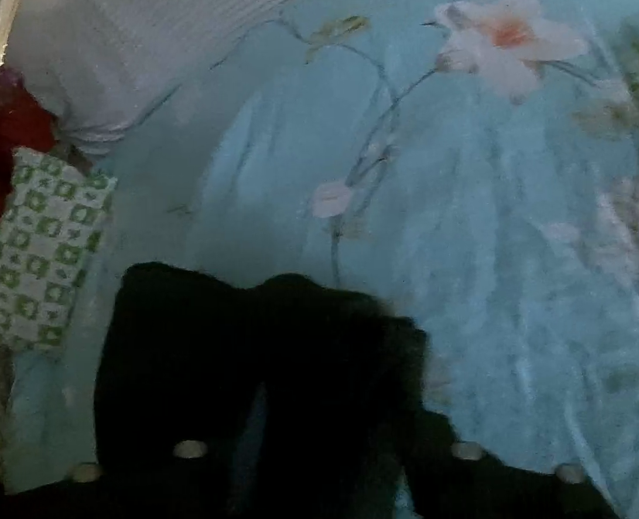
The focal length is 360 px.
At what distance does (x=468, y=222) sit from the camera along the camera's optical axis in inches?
7.02

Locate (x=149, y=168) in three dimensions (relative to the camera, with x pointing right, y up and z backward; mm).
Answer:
(-236, 130, -457)

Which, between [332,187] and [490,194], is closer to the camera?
[490,194]

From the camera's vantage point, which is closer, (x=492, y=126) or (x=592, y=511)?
(x=592, y=511)

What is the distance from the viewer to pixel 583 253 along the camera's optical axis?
5.37 inches

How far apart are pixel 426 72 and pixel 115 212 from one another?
492 millimetres

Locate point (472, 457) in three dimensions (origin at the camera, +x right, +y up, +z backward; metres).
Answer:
(0.040, -0.051, -0.078)

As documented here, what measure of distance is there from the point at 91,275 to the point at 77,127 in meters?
0.309

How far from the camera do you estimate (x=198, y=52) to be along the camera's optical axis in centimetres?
40.4

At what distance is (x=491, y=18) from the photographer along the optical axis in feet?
0.660

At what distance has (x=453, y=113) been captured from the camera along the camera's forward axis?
0.206 metres

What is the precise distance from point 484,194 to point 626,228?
0.259 ft

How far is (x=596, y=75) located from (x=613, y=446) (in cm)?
20.1

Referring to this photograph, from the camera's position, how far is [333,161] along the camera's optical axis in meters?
0.252

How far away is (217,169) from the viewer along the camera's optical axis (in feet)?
1.107

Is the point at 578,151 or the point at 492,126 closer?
the point at 578,151

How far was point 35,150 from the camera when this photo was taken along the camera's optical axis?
48.6cm

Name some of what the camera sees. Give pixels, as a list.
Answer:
- pants (259, 361)
